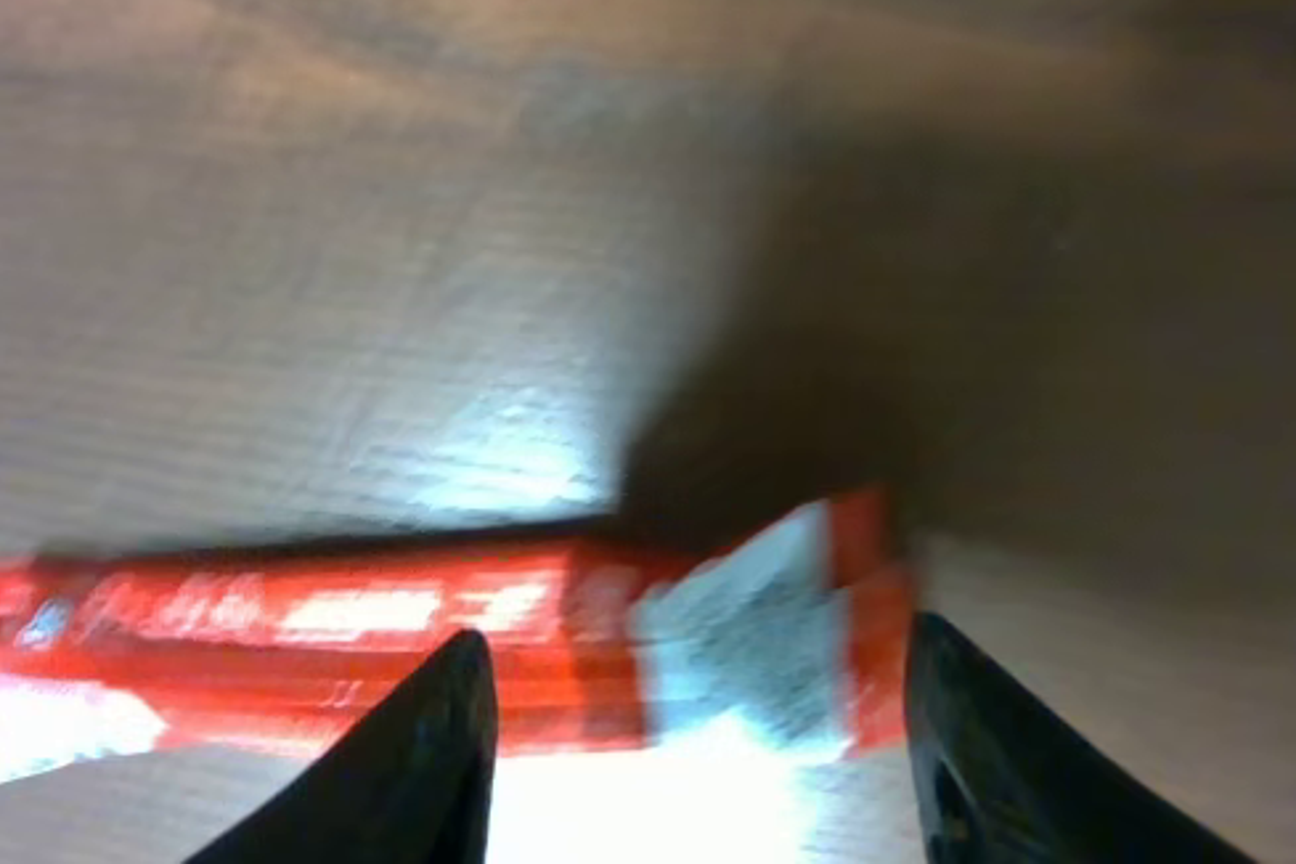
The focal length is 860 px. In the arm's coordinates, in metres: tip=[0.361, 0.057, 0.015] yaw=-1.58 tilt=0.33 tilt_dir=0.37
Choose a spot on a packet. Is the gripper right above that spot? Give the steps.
Packet: pixel (319, 653)
Spot straight below the gripper: (698, 633)
Error right in the picture ≈ -0.057 m
Error up in the picture ≈ -0.010 m
Picture right, in the arm's axes = (cos(yaw), sin(yaw)) = (cos(-1.58), sin(-1.58)) = (-0.009, -1.000)
Picture up, in the arm's axes = (-sin(yaw), cos(yaw)) = (1.000, -0.009)
Move = error right × picture right + error up × picture up = -0.057 × (-0.009, -1.000) + (-0.010) × (1.000, -0.009) = (-0.009, 0.057) m
Target = tip + move = (0.361, 0.057) + (-0.009, 0.057) = (0.352, 0.114) m
Length of the move = √((-0.009)² + 0.057²) = 0.058 m
Lined up (within 0.02 m)? 0.058 ≥ 0.02, so no
